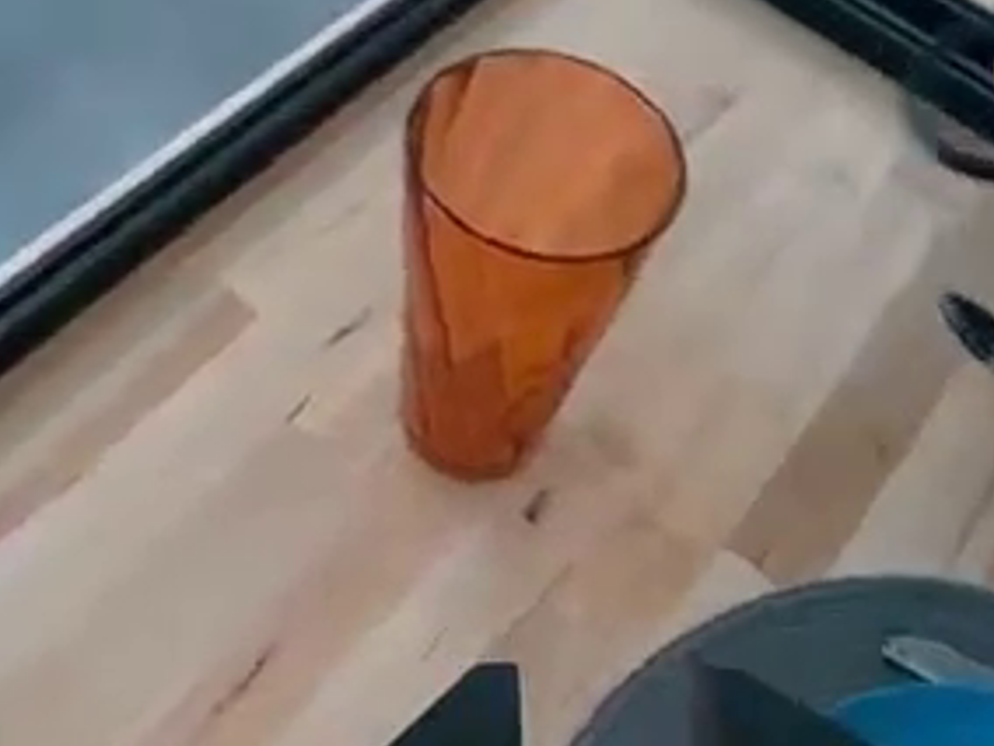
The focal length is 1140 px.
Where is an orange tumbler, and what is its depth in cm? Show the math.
Pixel: (540, 145)
Opposite edges: (408, 262), (639, 266)
Span in the image = √((639 - 408)² + (266 - 262)²) = 231 px
True span ≈ 7.9 cm
Depth = focal length × true span / span in the image = 1140 × 7.9 / 231 = 39.0 cm
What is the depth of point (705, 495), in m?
0.50
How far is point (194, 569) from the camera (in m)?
0.45
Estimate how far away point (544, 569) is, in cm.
47.1
